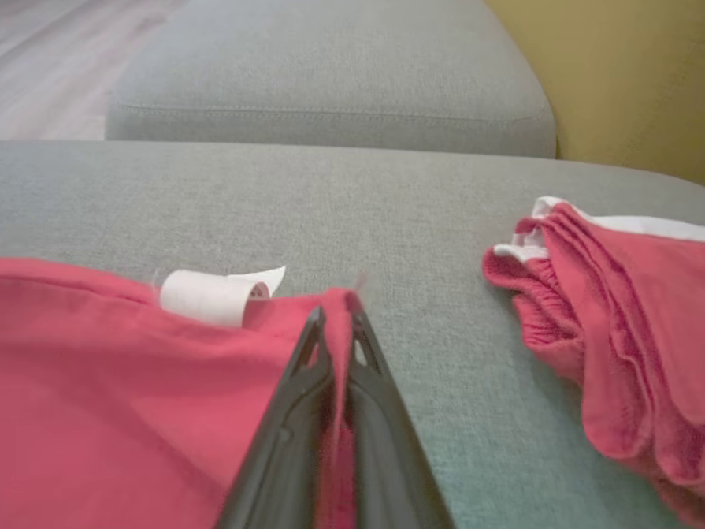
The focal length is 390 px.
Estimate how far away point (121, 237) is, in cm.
21.8
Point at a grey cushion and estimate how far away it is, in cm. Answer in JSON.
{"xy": [329, 58], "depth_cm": 44.9}
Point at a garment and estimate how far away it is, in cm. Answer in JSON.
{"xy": [673, 320], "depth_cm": 13.3}
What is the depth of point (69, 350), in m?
0.14
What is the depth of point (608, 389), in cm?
13.4
